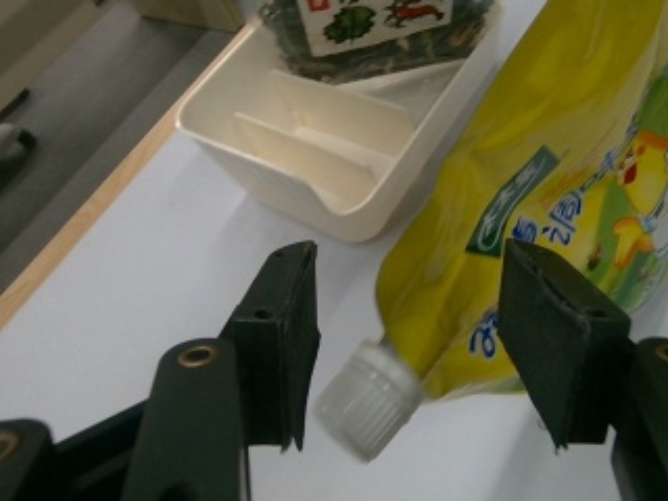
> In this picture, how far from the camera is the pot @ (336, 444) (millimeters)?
The camera can't see the pot from here.
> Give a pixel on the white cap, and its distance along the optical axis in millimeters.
(370, 399), 102mm
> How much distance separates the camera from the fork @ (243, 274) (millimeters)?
I can't spot any fork.
